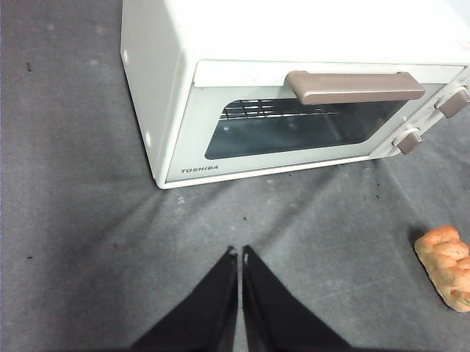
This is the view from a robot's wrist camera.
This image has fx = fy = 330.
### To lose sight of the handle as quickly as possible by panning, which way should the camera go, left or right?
Left.

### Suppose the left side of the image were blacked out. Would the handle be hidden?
No.

